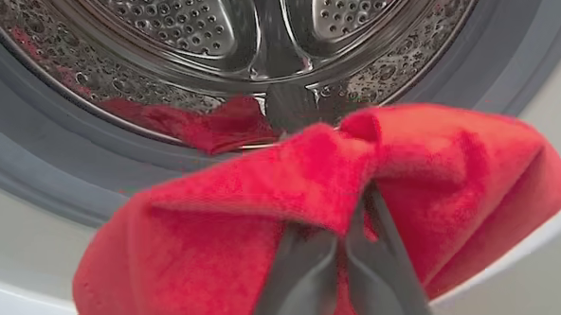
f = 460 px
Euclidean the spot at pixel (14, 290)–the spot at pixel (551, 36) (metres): 0.29
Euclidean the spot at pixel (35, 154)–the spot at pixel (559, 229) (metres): 0.26
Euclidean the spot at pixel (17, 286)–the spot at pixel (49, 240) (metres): 0.04
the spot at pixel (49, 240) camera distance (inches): 9
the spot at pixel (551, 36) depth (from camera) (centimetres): 19
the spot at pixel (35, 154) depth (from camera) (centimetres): 22
